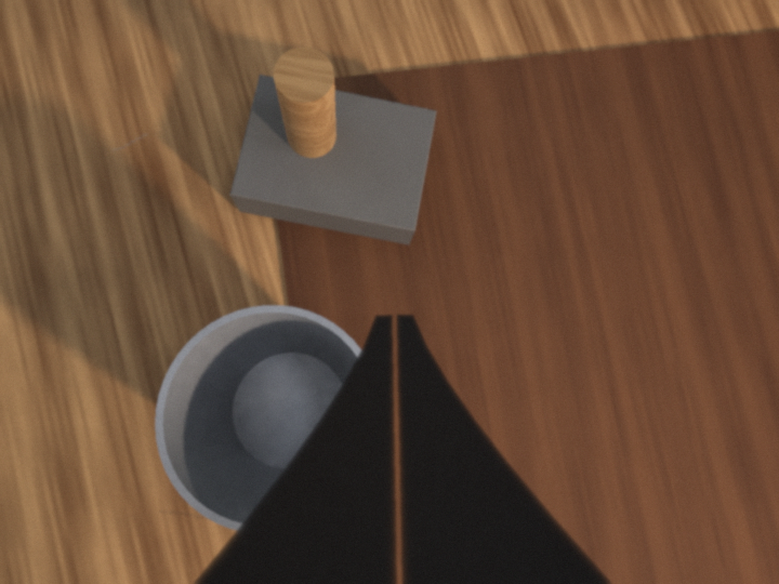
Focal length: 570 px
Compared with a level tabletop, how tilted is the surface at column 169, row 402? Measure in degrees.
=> 88
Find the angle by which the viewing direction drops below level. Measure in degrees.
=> 79
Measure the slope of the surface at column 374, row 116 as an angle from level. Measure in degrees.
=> 0
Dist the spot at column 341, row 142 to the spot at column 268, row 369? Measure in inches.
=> 3
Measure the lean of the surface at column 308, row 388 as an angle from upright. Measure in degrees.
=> 90
